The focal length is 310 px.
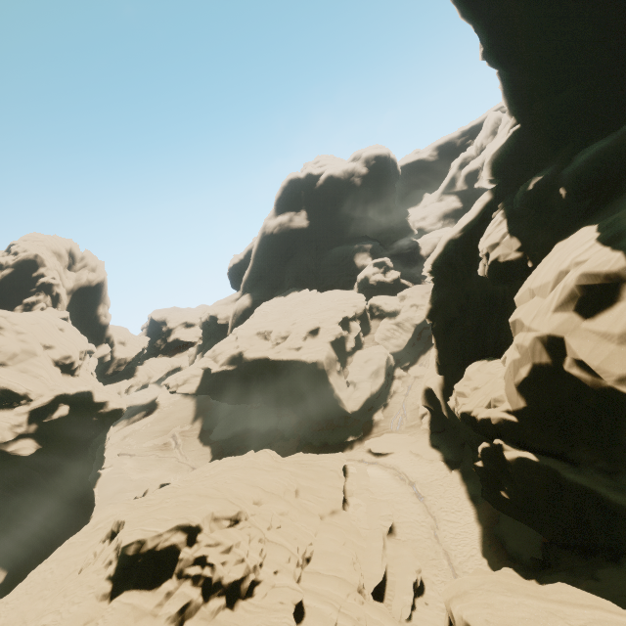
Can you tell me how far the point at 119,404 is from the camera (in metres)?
44.0

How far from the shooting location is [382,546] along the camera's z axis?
2191cm

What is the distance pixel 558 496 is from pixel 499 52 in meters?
24.2

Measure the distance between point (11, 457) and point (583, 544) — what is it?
52.2 metres

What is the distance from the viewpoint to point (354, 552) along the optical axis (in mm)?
20734

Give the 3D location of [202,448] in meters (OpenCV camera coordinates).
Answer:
(-21.93, 27.00, 62.38)

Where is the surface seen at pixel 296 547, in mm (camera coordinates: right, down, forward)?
(-976, 14174, 18938)

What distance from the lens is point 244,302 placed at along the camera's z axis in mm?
76688

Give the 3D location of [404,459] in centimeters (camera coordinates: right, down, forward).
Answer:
(938, 1499, 3209)

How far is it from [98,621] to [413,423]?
31.4 meters

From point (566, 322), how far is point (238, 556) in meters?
18.6

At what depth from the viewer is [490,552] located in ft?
67.2

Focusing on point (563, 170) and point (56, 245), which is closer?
point (563, 170)

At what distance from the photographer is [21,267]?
61.6 m

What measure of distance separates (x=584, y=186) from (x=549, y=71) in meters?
7.82

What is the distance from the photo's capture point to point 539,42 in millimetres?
17219

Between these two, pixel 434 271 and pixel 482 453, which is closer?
pixel 482 453

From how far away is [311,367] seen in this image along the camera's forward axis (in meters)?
43.4

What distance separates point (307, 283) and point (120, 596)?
64160mm

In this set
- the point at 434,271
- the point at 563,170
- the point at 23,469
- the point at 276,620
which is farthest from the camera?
the point at 23,469

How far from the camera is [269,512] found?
20.4m

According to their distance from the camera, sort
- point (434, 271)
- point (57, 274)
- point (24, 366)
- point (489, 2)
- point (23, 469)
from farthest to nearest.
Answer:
point (57, 274)
point (24, 366)
point (23, 469)
point (434, 271)
point (489, 2)

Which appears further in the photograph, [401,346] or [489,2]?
[401,346]
